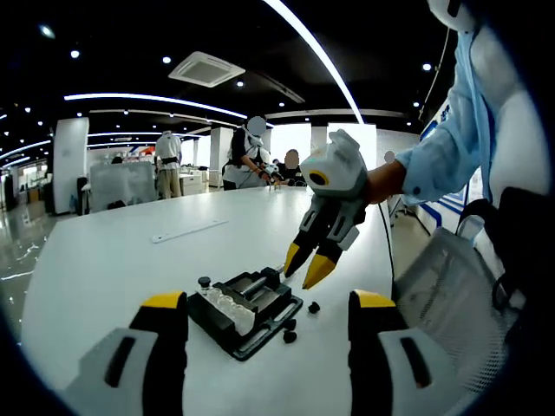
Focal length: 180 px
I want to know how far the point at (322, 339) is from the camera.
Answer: approx. 20.2 cm
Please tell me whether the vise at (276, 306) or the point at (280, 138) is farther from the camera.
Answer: the point at (280, 138)
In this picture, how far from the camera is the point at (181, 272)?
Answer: approx. 33.5 cm
